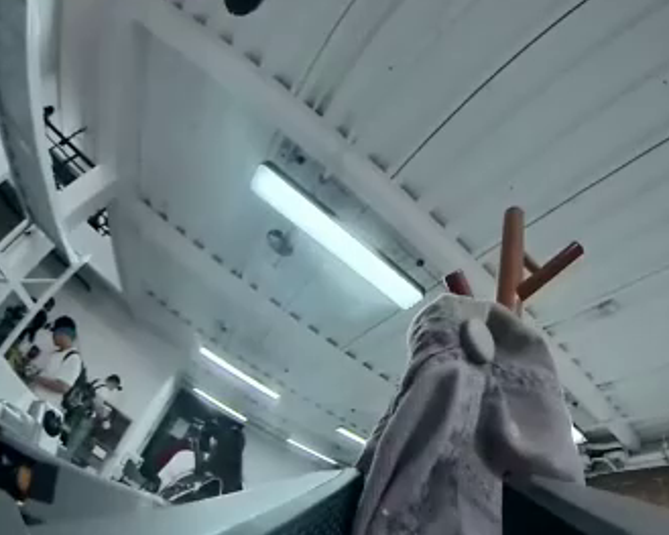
Of pixel [440, 88] and pixel [576, 332], nearest the camera position is pixel [440, 88].
Pixel [375, 306] and pixel [564, 110] are 6.4 ft apart.
For pixel [564, 110] versus pixel [348, 361], the deeper object is pixel [348, 361].
Going straight from pixel [440, 88] to pixel [576, 332] covers 6.1 ft.
Given pixel [375, 306] and pixel [539, 218], the farther one from the lens is pixel [375, 306].
